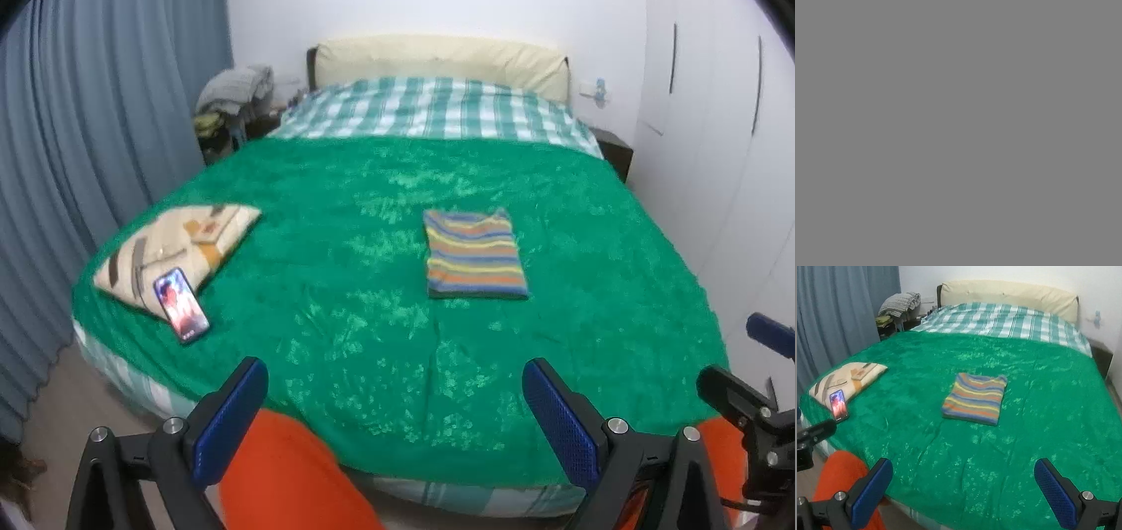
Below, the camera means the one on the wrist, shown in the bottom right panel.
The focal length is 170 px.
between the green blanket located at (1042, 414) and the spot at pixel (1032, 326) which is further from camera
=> The spot at pixel (1032, 326)
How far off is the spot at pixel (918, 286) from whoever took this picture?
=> 199.5 cm
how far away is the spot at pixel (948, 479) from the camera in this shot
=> 36.7 cm
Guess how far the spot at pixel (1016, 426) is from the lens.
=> 48.6 cm
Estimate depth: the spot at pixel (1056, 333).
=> 119.5 cm
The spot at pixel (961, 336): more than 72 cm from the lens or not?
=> Yes
